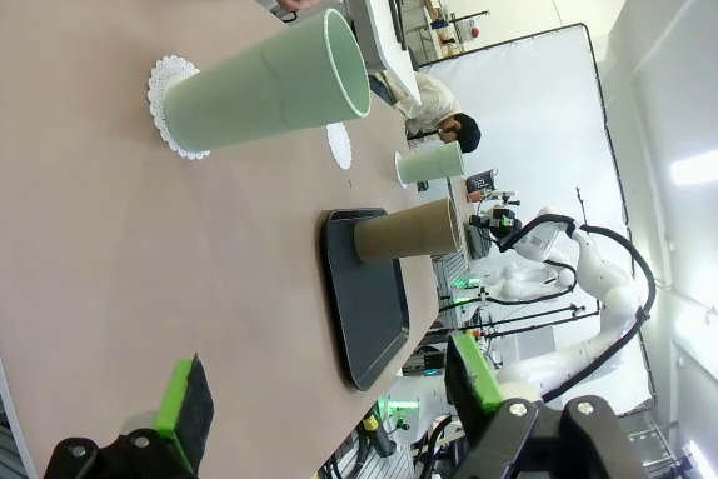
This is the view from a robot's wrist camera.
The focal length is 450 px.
> Pretend the robot grabs the mint cup at (303, 79) and brings it to the tan cup at (424, 229). Does the gripper carry it left or right in the frame?
right
> The tray at (367, 290) is the target. Does the mint cup at (303, 79) need to go farther from the camera or closer to it to reach it? Answer with one word.
farther
> What depth direction, closer to the camera or farther from it, takes the mint cup at (303, 79) to the tan cup at (424, 229)?
farther
> Is the mint cup at (303, 79) less wide than 3.3 centimeters? (Y/N)
N
> Does the tan cup at (424, 229) stay within the width that fits between gripper fingers opened to 12 centimeters? (Y/N)
Y
